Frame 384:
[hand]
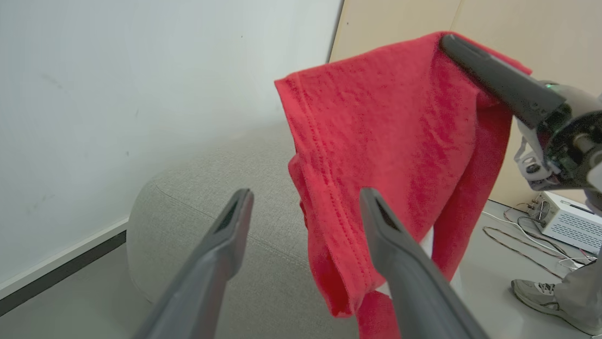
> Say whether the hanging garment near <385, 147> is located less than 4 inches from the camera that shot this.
No
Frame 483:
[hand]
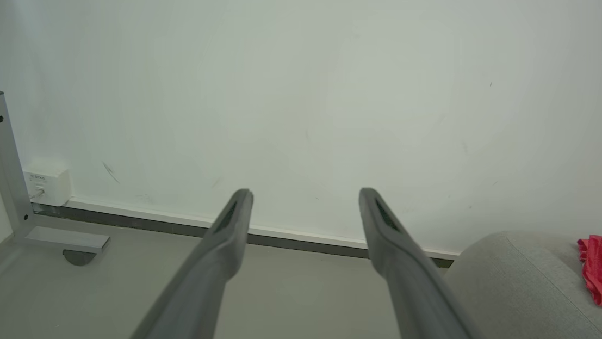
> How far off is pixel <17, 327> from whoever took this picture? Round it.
18 inches
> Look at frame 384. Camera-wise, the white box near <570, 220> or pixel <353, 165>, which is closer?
Pixel <353, 165>
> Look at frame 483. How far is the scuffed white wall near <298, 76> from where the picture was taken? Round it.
23 inches
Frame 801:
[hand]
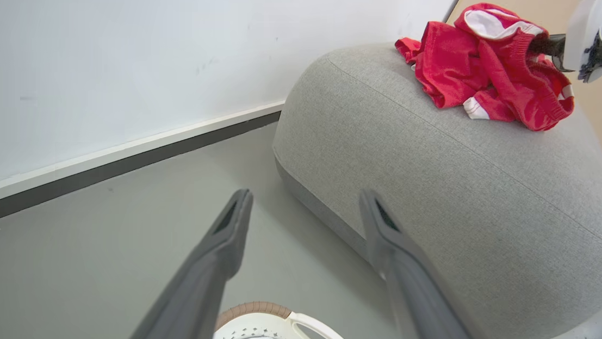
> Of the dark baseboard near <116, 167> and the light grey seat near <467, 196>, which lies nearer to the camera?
The light grey seat
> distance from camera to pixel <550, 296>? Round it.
12 inches
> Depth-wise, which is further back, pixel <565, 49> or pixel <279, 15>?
Pixel <279, 15>
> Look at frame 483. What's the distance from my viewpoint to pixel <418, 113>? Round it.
26 inches
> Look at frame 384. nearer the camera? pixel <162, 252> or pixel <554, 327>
Pixel <162, 252>
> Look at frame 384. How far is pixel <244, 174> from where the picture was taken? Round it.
19 inches
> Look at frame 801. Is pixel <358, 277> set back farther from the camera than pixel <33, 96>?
Yes
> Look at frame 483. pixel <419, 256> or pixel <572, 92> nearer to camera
Pixel <419, 256>
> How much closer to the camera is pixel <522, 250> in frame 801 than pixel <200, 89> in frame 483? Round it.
11 inches
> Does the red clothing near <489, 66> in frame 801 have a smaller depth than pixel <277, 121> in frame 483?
Yes
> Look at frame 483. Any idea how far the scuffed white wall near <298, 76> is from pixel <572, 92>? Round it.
28 inches
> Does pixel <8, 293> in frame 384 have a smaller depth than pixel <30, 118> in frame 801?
No
